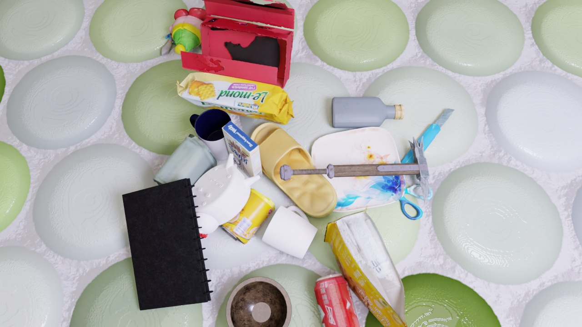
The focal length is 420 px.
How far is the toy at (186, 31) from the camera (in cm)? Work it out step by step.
Edges: (179, 9), (179, 54)
Physical size ≈ 11.4 cm
Size in pixels = 54 - 9 = 45 px
Depth = focal length × physical size / size in pixels = 420 × 11.4 / 45 = 106.4 cm
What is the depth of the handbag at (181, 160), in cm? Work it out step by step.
Edges: (198, 137), (157, 183)
Physical size ≈ 13.0 cm
Size in pixels = √((198 - 157)² + (183 - 137)²) = 62 px
Depth = focal length × physical size / size in pixels = 420 × 13.0 / 62 = 88.1 cm
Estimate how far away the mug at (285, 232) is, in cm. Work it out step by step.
Edges: (268, 218), (312, 241)
Physical size ≈ 10.0 cm
Size in pixels = √((312 - 268)² + (241 - 218)²) = 50 px
Depth = focal length × physical size / size in pixels = 420 × 10.0 / 50 = 84.0 cm
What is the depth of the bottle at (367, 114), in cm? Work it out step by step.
Edges: (331, 112), (403, 112)
Physical size ≈ 16.4 cm
Size in pixels = 403 - 331 = 72 px
Depth = focal length × physical size / size in pixels = 420 × 16.4 / 72 = 95.7 cm
